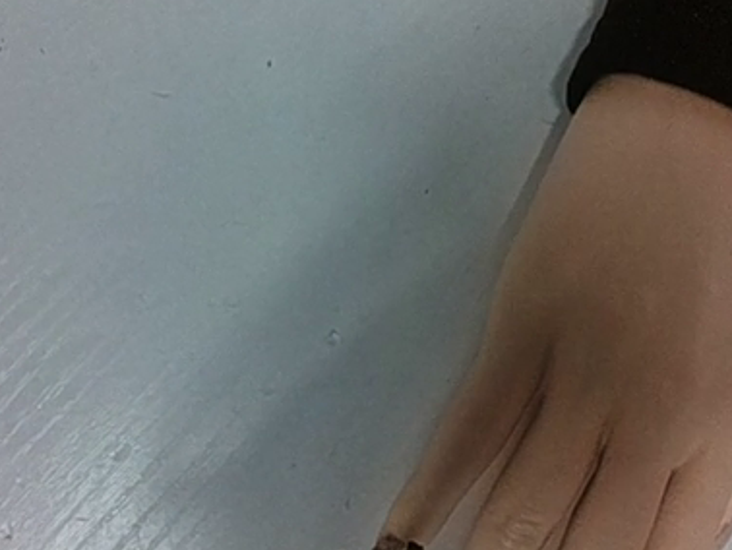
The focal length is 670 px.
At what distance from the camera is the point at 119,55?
0.485ft

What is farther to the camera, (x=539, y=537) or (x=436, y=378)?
(x=436, y=378)

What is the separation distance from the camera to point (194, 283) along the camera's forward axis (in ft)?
0.477

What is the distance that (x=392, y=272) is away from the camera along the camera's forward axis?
0.496ft

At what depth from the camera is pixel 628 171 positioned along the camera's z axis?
0.128 meters

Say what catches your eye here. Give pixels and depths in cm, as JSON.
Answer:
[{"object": "counter", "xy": [68, 171], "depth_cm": 14.4}]

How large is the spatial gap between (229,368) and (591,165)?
0.089 meters

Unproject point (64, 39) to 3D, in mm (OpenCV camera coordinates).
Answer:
(-75, -57, 146)

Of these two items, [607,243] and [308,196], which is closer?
[607,243]

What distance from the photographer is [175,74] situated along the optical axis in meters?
0.149

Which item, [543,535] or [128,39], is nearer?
[543,535]

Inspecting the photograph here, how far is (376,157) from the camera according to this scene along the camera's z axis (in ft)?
0.503

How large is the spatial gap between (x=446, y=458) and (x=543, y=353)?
1.15 inches

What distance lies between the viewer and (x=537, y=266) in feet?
0.431

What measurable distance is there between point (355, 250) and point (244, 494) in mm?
61

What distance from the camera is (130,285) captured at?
143 mm

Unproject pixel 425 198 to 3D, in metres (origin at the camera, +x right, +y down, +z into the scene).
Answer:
(0.014, -0.018, 0.154)

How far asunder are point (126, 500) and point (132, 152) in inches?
3.13
